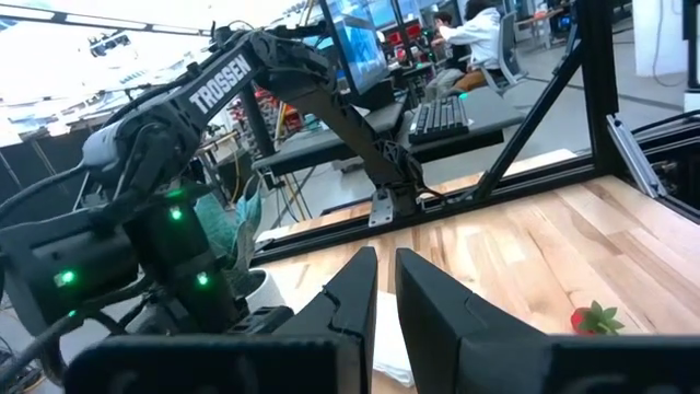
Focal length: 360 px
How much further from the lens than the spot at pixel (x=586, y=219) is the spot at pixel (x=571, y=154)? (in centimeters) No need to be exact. roughly 20 cm
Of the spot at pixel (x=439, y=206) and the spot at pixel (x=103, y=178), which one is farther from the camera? the spot at pixel (x=439, y=206)
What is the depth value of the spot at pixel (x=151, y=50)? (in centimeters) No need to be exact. roughly 410 cm
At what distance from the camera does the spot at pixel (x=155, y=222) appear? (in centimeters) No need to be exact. roughly 27 cm
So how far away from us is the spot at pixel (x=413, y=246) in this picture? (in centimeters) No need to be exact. roughly 62 cm
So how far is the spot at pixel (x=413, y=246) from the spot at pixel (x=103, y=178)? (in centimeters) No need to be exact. roughly 47 cm
